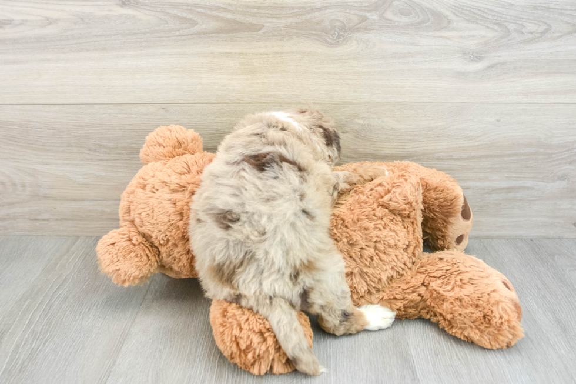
- the teddy bear at column 355, row 231 measured width: 28.6 centimetres
- range to the teddy bear at column 355, row 231: 65.7 centimetres
- the teddy bear at column 355, row 231 real-world length: 54.5 centimetres
- camera depth of the puppy at column 278, row 229: 57.5 centimetres
